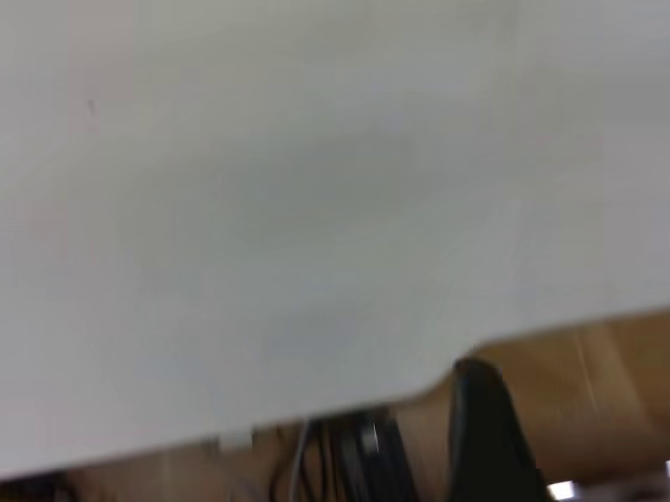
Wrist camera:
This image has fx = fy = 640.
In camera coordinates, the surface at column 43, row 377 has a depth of 419 millimetres.
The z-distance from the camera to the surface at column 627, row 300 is 425 millimetres.
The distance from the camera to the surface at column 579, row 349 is 438 millimetres.
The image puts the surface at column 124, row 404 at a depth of 414 millimetres.
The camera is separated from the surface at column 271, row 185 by 440 millimetres.
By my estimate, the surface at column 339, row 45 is 461 millimetres from the camera.
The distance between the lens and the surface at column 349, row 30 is 463 millimetres.
